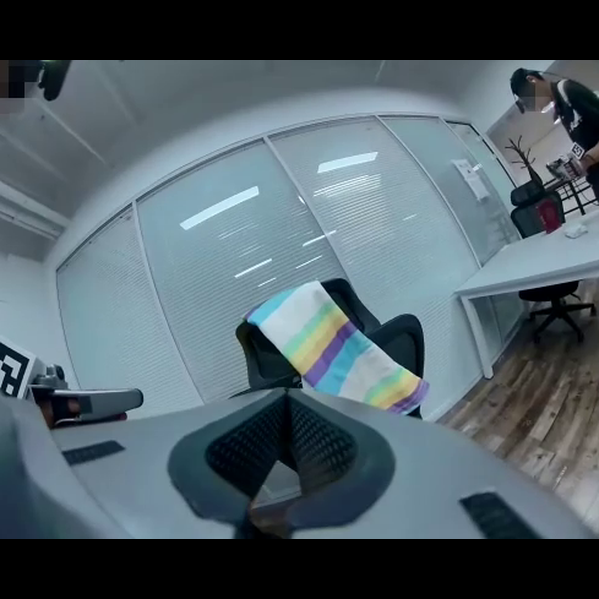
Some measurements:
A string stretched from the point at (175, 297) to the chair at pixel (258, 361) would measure 80.5 centimetres.
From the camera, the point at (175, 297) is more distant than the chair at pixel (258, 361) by 50.4 centimetres.
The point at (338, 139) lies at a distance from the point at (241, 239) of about 107.8 centimetres.
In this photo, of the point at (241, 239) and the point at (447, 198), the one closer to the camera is the point at (241, 239).
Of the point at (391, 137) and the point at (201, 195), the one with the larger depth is the point at (391, 137).
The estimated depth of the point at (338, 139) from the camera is 111.2 centimetres.
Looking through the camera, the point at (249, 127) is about 105.4 centimetres away.
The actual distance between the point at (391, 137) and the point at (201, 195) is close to 157.6 centimetres.
